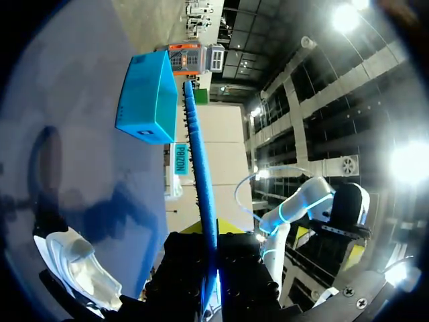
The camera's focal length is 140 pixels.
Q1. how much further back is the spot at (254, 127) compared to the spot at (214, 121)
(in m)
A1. 4.54 metres.

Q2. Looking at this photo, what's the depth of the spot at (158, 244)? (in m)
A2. 0.73 metres.

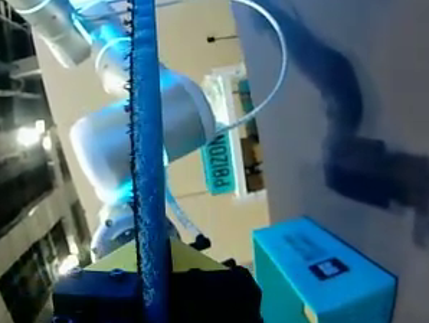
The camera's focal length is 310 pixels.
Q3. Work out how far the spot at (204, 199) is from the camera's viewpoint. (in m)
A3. 2.53 metres.

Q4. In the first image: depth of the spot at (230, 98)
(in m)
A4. 7.27 metres.

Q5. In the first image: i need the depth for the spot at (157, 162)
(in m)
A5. 0.87 metres.

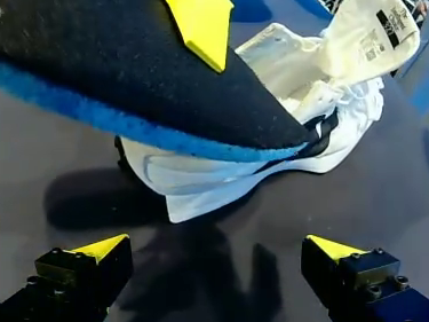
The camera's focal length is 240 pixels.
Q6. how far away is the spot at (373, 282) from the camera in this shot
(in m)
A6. 0.07 metres.

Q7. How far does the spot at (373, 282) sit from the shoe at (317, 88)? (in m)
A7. 0.12 metres.

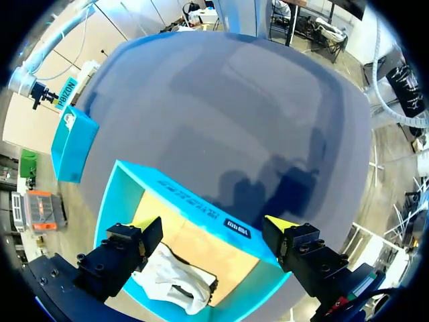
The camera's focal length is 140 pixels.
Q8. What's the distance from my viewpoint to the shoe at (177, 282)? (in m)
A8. 0.22 metres.

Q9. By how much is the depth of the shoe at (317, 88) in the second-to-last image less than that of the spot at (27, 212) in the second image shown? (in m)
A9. 5.13 metres.

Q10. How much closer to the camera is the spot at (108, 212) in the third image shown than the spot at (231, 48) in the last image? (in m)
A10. 0.20 metres.

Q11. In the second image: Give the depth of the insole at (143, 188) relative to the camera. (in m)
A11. 0.08 metres.

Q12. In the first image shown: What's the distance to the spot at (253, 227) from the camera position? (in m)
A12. 2.16 metres.

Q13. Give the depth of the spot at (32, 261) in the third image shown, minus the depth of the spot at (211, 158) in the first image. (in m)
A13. -2.30 metres.

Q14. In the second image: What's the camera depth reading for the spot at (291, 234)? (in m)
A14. 0.64 metres.

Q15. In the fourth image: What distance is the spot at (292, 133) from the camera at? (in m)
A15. 0.31 metres.

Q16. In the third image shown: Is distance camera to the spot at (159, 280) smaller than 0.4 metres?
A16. Yep.

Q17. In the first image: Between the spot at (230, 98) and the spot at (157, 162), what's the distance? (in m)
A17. 7.49 metres.

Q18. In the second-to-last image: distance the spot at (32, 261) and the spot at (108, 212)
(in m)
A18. 0.10 metres.

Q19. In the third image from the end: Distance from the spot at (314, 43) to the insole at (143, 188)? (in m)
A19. 0.52 metres.

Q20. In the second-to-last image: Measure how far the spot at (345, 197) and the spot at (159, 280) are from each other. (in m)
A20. 0.20 metres.

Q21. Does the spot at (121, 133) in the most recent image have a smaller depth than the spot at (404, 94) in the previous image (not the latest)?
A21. Nope.

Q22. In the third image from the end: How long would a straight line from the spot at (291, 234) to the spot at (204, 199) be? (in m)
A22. 1.91 metres.

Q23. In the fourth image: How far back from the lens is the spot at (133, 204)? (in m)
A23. 0.34 metres.

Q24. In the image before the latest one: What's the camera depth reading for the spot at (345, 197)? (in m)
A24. 0.22 metres.

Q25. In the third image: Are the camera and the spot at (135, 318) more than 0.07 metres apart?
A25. Yep.

